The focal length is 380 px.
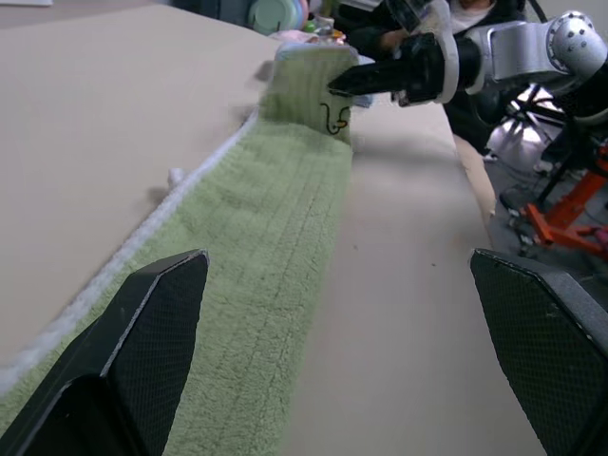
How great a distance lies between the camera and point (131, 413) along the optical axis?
0.061 metres

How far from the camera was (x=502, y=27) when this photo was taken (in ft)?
1.160

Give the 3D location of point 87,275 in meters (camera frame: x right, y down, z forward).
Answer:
(-0.109, 0.024, 0.189)

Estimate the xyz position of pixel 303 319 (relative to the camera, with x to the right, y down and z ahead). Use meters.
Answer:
(0.000, 0.047, 0.196)

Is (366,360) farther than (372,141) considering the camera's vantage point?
No

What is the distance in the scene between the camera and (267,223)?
9.87 inches

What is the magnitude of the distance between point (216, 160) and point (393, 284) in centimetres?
16.8

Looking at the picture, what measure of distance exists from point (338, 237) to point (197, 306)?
0.588 ft

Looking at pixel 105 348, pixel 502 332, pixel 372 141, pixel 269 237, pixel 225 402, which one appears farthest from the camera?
pixel 372 141

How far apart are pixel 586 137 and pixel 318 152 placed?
0.908ft

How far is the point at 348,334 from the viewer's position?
19.6cm

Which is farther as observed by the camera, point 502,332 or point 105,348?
point 502,332

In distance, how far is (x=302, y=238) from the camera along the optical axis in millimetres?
250

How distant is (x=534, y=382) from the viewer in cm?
7.4

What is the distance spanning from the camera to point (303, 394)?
0.163 meters

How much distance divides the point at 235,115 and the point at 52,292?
0.272m

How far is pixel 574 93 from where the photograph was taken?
36.4cm

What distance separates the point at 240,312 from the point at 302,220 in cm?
9.6

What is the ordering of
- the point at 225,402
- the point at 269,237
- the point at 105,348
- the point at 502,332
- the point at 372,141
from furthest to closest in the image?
the point at 372,141, the point at 269,237, the point at 225,402, the point at 502,332, the point at 105,348

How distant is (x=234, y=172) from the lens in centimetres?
29.1

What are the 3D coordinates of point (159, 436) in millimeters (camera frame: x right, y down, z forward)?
(-27, 39, 69)

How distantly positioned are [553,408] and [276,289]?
5.96 inches
